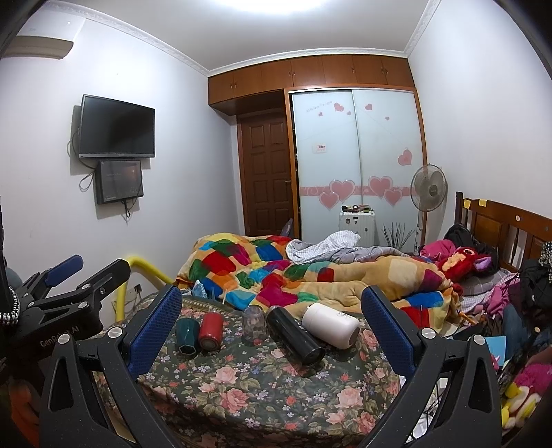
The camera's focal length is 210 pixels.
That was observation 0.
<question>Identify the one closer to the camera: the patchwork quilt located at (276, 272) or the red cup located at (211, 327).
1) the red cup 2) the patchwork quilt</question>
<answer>1</answer>
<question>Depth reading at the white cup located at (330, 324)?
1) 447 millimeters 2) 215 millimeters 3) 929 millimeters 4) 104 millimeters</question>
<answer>1</answer>
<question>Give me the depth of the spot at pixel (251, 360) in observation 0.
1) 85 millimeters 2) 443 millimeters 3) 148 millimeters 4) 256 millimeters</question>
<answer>2</answer>
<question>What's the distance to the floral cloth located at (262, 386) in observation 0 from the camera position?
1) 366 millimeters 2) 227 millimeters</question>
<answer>1</answer>
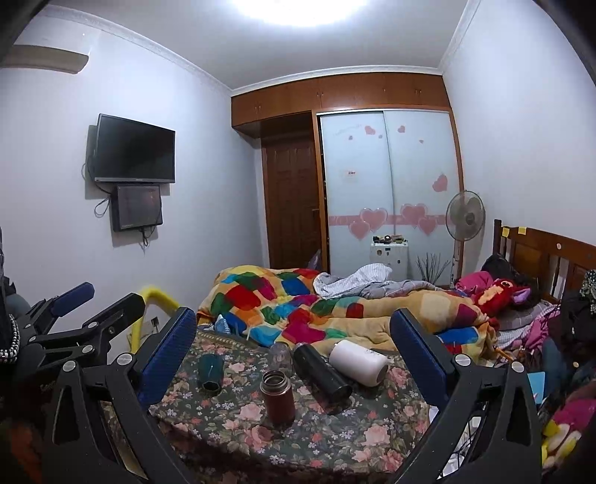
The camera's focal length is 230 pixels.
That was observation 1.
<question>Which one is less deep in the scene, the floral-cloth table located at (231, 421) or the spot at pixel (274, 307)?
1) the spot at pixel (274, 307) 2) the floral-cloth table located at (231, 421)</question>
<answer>2</answer>
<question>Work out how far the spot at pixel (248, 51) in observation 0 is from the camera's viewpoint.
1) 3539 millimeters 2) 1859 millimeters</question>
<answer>2</answer>
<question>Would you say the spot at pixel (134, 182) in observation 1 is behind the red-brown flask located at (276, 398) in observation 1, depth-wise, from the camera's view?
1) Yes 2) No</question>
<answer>1</answer>
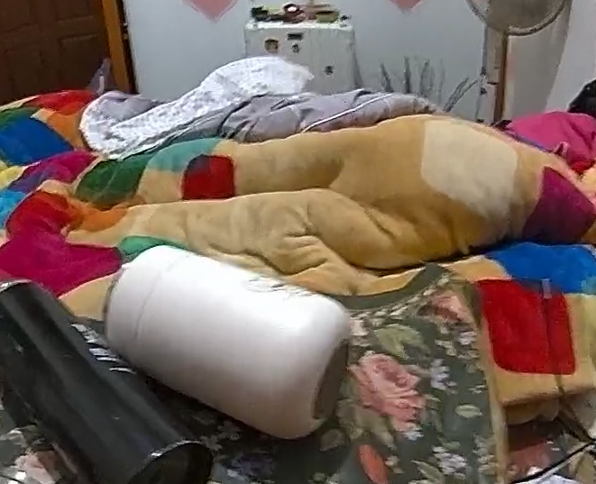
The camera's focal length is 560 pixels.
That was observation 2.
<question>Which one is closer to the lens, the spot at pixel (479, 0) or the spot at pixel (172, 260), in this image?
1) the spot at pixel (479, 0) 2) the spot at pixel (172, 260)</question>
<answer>2</answer>
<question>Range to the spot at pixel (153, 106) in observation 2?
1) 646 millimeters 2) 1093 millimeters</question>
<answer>2</answer>
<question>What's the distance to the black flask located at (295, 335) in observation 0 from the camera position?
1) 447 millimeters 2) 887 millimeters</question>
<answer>1</answer>
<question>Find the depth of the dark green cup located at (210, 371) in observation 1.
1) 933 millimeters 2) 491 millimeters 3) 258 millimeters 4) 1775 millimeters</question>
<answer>2</answer>
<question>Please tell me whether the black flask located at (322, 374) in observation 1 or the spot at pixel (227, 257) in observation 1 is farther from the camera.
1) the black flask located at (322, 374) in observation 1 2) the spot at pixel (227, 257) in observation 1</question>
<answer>2</answer>
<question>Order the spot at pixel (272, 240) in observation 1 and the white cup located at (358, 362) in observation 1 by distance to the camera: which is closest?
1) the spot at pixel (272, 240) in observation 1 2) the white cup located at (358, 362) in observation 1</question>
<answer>2</answer>
